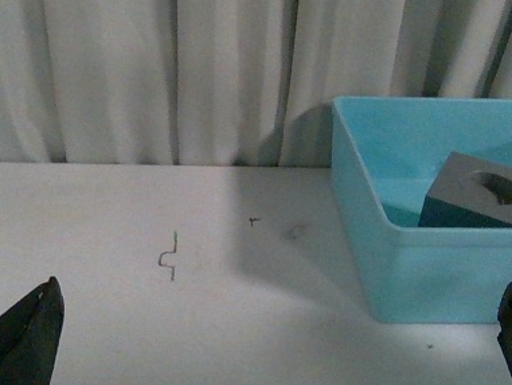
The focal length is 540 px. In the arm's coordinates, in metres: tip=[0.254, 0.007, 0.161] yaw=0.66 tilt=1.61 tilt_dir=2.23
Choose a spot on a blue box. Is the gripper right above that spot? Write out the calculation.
Blue box: at (491, 268)
Where the gripper would land: below the image
Offset right in the image ≈ 0.195 m
Offset up in the image ≈ 0.235 m
Image right, in the arm's axes = (cos(yaw), sin(yaw)) = (cos(0.66), sin(0.66)) = (0.790, 0.613)
Image up, in the arm's axes = (-sin(yaw), cos(yaw)) = (-0.613, 0.790)
Move = offset right · image right + offset up · image up = 0.195 · (0.790, 0.613) + 0.235 · (-0.613, 0.790) = (0.010, 0.305) m
Target = tip + move = (0.254, 0.007) + (0.010, 0.305) = (0.264, 0.312) m
Length of the move = √(0.010² + 0.305²) = 0.305 m
Lined up (within 0.02 m)? 0.305 ≥ 0.02, so no
